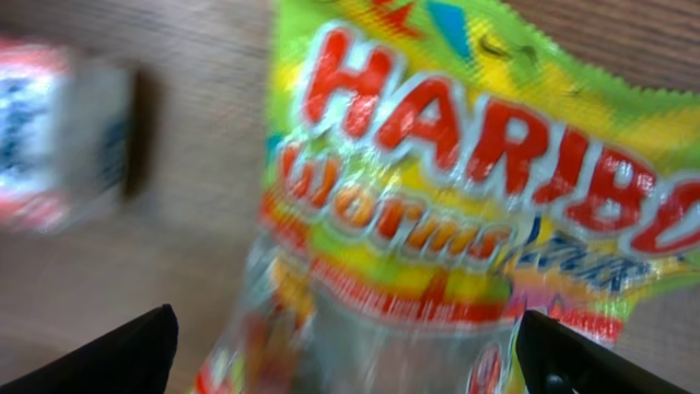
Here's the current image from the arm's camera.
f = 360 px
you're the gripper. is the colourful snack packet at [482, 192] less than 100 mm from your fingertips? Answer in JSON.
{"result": true}

